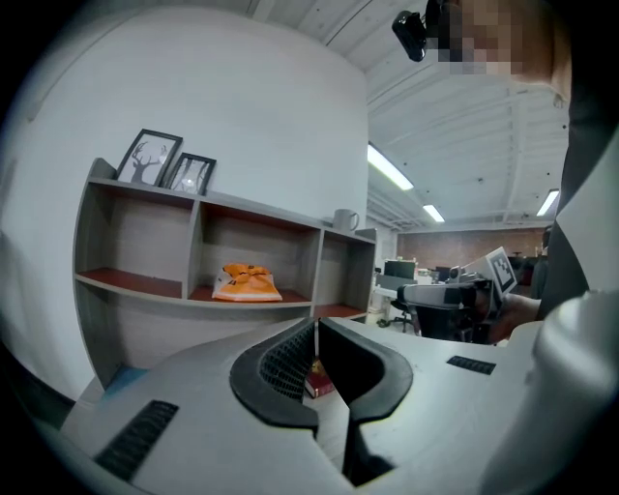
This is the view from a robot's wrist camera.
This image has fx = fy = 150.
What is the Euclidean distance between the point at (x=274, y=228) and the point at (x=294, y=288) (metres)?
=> Just about 0.213 metres.
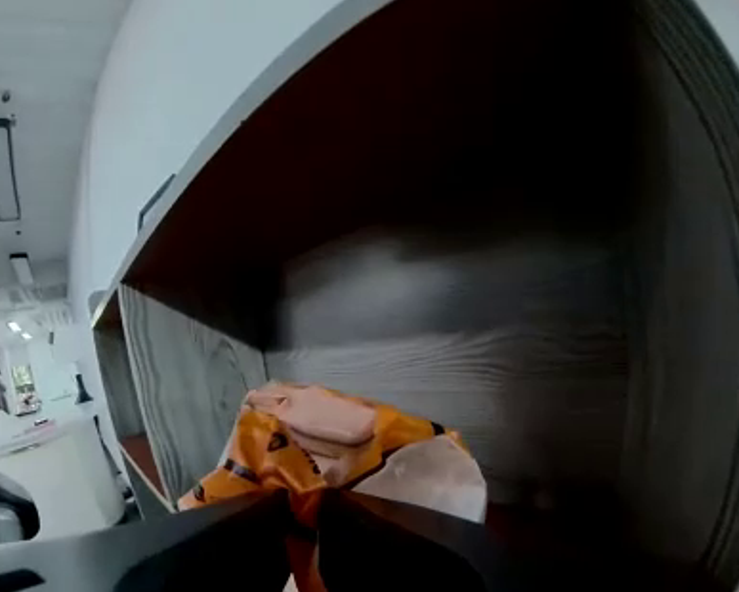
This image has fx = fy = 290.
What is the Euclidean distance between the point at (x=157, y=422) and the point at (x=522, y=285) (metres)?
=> Just about 0.280 metres.
